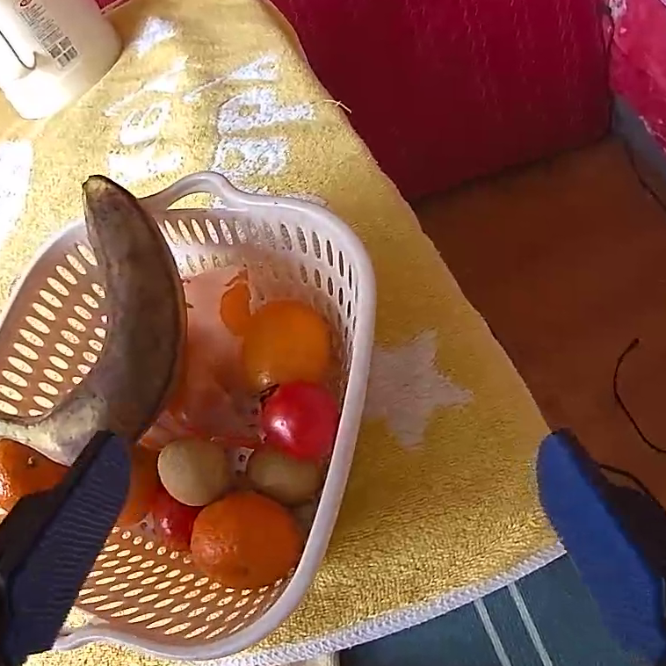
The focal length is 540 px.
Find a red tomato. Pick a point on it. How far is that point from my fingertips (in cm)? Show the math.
Where the fingertips would meet: at (332, 439), depth ≈ 12.9 cm
Red tomato: at (298, 413), depth ≈ 19.0 cm
Ahead = object depth - fingertip depth = 19.0 - 12.9 = 6.1 cm
Right of the fingertips ≈ -1.2 cm
Down from the fingertips ≈ 0.7 cm
Distance = √(ahead² + right² + down²) = √(6.1² + (-1.2)² + 0.7²) = 6.3 cm
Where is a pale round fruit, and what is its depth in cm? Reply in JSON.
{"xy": [195, 473], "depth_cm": 18.8}
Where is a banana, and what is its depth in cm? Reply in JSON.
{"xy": [126, 389], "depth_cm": 17.8}
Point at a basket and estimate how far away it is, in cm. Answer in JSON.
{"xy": [147, 599], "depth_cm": 16.5}
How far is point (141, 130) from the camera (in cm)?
37.2
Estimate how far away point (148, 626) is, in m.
0.141
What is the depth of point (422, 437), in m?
0.218
